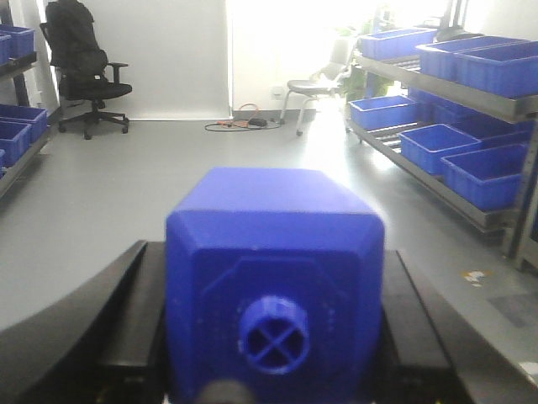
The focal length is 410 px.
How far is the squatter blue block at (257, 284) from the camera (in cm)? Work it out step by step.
True size ~ 4.2 cm
Edge pixels: (166, 284), (382, 286)
Size in pixels = sqrt((382 - 166)**2 + (286 - 284)**2) = 216 px
Depth = focal length * true size / size in pixels = 410 * 4.2 / 216 = 8.0 cm
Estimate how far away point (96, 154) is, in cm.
300.3
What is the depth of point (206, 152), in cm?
306.7
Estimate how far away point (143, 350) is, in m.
0.07
